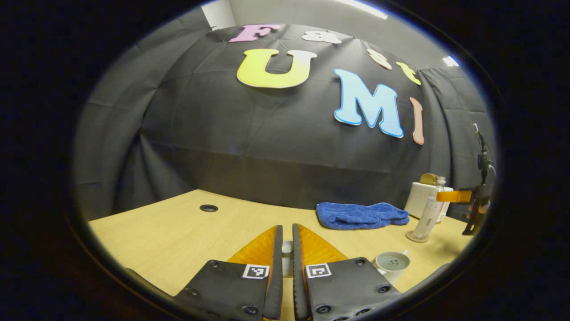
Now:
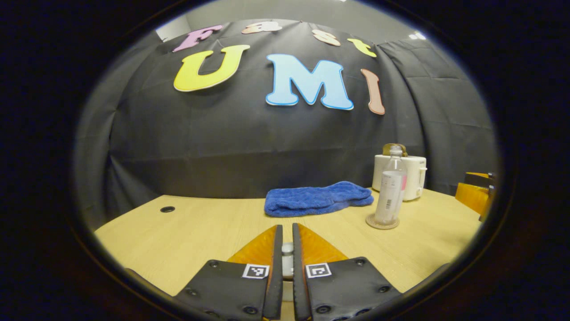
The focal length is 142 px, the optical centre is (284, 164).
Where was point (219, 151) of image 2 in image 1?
[280, 156]
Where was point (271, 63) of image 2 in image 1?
[338, 78]
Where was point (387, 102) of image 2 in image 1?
[426, 132]
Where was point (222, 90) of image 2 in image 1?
[289, 94]
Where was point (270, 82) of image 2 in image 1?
[337, 97]
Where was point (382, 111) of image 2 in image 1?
[422, 141]
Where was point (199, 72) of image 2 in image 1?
[266, 69]
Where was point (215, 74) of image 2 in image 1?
[285, 76]
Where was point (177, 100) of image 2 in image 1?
[239, 93]
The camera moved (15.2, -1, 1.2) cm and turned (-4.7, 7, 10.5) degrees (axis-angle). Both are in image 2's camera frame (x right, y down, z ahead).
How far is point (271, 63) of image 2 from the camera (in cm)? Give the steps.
Match in image 1: (338, 78)
Lens distortion: too large to triangulate
Depth by eye: about 45.4 cm
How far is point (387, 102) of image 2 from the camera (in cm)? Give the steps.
Match in image 1: (426, 132)
Lens distortion: too large to triangulate
Depth by eye: about 55.8 cm
